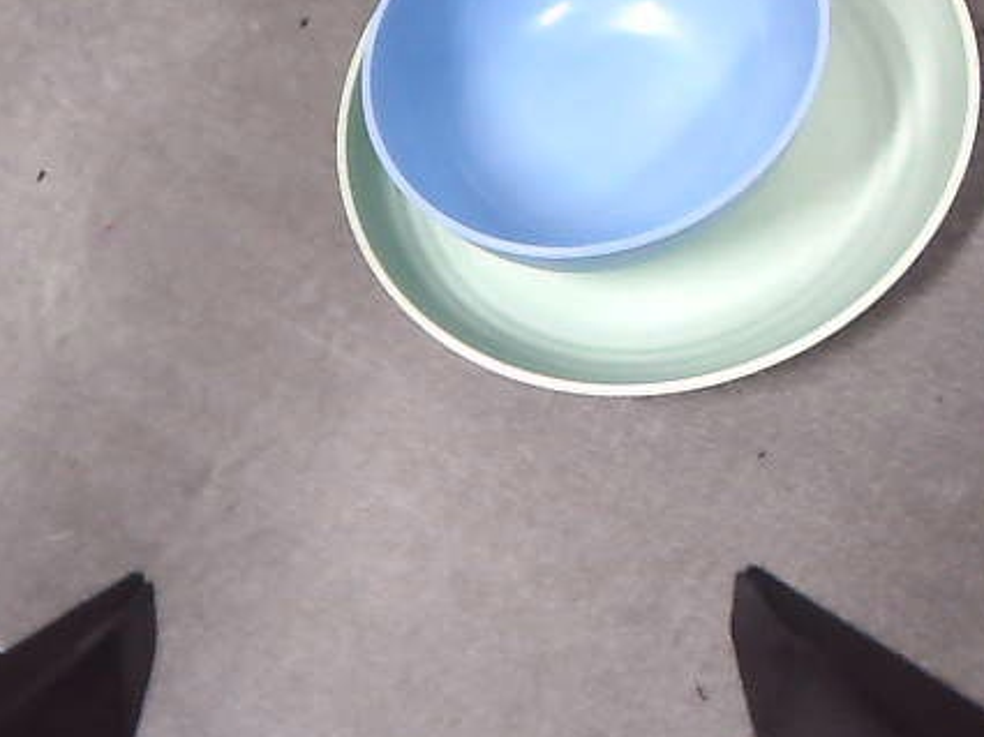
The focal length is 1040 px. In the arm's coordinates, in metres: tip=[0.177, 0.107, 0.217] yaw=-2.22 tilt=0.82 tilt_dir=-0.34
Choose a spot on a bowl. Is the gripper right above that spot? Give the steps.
Bowl: pixel (599, 47)
Going straight down, the gripper lands at: (655, 719)
Offset right in the picture ≈ -0.003 m
Offset up in the picture ≈ 0.231 m
Picture right, in the arm's axes = (cos(yaw), sin(yaw)) = (cos(-2.22), sin(-2.22)) = (-0.605, -0.797)
Picture up, in the arm's axes = (-sin(yaw), cos(yaw)) = (0.797, -0.605)
Move = offset right × picture right + offset up × picture up = -0.003 × (-0.605, -0.797) + 0.231 × (0.797, -0.605) = (0.186, -0.137) m
Goal = tip + move = (0.177, 0.107) + (0.186, -0.137) = (0.363, -0.030) m
Distance to move = √(0.186² + (-0.137)²) = 0.231 m
Lined up (within 0.02 m)? 0.231 ≥ 0.02, so no
